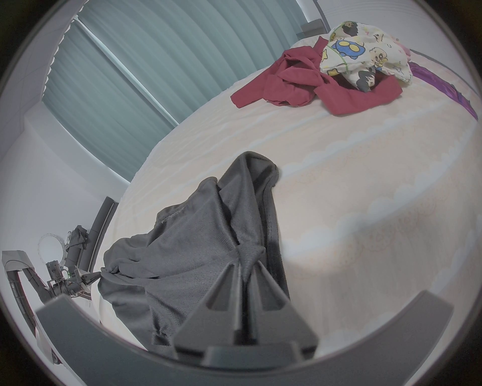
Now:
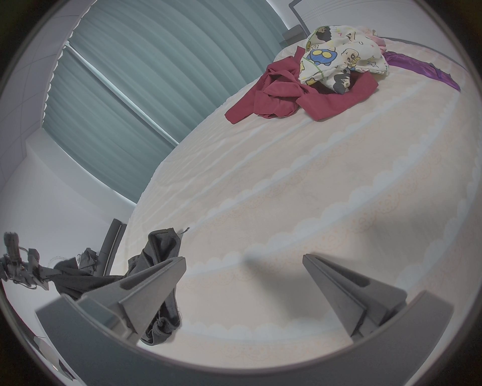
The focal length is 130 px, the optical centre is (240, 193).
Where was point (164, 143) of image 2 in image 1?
[164, 123]
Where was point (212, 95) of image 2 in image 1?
[219, 78]
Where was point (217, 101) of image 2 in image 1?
[224, 85]
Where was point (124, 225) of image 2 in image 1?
[116, 203]
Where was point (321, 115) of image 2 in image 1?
[341, 109]
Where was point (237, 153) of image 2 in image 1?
[241, 139]
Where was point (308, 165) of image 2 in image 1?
[323, 163]
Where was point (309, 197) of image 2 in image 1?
[322, 200]
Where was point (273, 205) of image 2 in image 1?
[277, 204]
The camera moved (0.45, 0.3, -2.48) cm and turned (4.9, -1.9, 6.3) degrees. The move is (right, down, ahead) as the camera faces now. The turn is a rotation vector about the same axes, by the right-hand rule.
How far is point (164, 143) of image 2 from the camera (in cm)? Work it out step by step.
Same point in image 1: (164, 123)
Lens distortion: too large to triangulate
Depth by eye ≈ 146.7 cm
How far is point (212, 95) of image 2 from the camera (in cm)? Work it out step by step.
Same point in image 1: (219, 78)
Lens distortion: too large to triangulate
Depth by eye ≈ 117.7 cm
